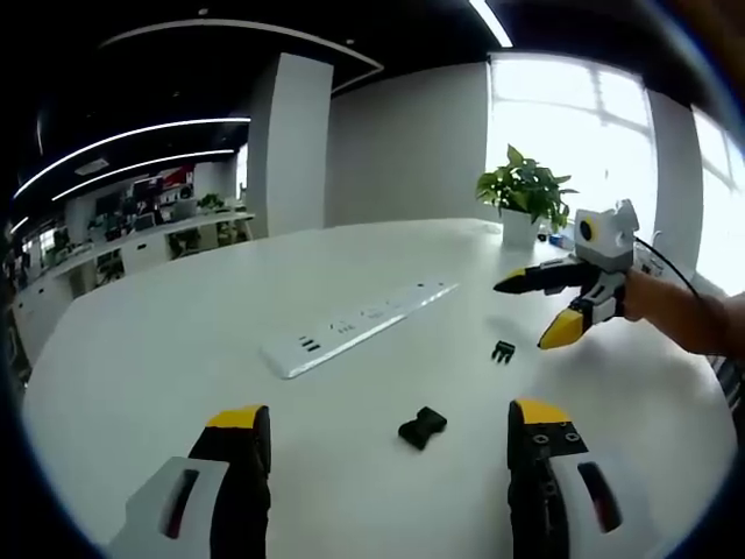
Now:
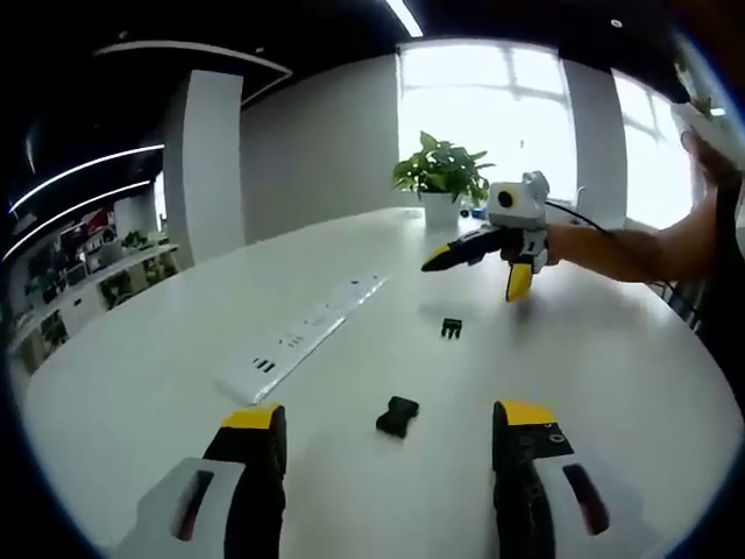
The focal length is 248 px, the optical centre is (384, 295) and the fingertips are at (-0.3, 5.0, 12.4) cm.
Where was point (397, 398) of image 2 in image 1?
[428, 409]
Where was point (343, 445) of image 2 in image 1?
[360, 442]
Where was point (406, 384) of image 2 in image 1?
[442, 398]
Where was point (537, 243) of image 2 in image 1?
[606, 289]
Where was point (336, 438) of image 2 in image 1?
[357, 438]
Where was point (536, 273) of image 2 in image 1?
[600, 321]
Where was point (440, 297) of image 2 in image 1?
[501, 318]
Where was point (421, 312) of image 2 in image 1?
[478, 329]
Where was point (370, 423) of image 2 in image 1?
[394, 428]
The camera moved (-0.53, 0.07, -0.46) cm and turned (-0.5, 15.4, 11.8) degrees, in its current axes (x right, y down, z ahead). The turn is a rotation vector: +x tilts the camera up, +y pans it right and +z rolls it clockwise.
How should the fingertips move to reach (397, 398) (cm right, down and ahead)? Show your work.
In image 1: (428, 409)
Lens distortion: too large to triangulate
Depth ≈ 16.0 cm
Right of the camera ≈ 0.9 cm
Down from the camera ≈ 7.1 cm
Offset = (right, down, depth) − fingertips = (0.9, 7.1, 16.0) − (-0.3, 5.0, 12.4) = (1.2, 2.1, 3.6) cm
If I closed now, would that point be between the fingertips? no
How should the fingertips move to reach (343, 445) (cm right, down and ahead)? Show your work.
In image 1: (360, 442)
Lens distortion: too large to triangulate
Depth ≈ 13.1 cm
Right of the camera ≈ -2.5 cm
Down from the camera ≈ 9.3 cm
Offset = (right, down, depth) − fingertips = (-2.5, 9.3, 13.1) − (-0.3, 5.0, 12.4) = (-2.2, 4.3, 0.7) cm
If I closed now, would that point be between the fingertips? no
